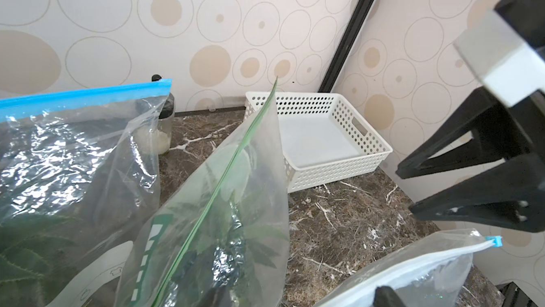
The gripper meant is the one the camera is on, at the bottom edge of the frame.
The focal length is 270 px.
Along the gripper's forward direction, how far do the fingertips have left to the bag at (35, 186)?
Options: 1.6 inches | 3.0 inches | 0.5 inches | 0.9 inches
3.0 inches
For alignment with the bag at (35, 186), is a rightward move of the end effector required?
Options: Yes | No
No
